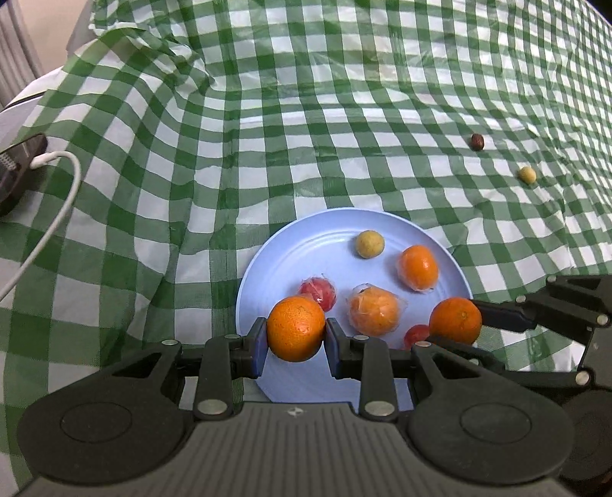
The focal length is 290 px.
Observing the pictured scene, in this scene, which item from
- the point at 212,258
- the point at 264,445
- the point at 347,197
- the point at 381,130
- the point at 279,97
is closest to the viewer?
the point at 264,445

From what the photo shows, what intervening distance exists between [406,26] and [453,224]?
399mm

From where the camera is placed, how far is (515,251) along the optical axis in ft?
0.857

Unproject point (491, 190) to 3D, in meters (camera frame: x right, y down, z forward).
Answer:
(0.263, -0.085, 0.311)

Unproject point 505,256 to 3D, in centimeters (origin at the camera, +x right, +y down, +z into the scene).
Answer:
(23.7, 0.3, 25.9)

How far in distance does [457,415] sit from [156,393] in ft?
0.244

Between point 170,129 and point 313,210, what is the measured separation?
21.2cm

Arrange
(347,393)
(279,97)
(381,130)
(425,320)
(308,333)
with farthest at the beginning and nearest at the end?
(279,97) > (381,130) > (425,320) > (347,393) > (308,333)

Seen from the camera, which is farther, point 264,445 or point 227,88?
point 227,88

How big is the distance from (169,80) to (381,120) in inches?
12.43

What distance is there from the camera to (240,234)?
27.9 cm

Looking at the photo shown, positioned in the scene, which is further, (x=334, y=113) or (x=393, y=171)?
(x=334, y=113)

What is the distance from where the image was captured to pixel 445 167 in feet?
1.095

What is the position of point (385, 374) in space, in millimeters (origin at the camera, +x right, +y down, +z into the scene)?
(25, 35, 74)

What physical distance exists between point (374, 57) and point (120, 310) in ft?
1.710

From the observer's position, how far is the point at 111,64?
0.754 ft

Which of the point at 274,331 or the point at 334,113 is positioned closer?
the point at 274,331

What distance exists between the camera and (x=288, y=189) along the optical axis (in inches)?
12.33

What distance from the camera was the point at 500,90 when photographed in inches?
16.22

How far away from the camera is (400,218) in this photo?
258 mm

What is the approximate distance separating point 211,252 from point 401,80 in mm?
444

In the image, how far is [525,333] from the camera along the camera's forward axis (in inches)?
8.11

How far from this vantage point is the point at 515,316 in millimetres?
132
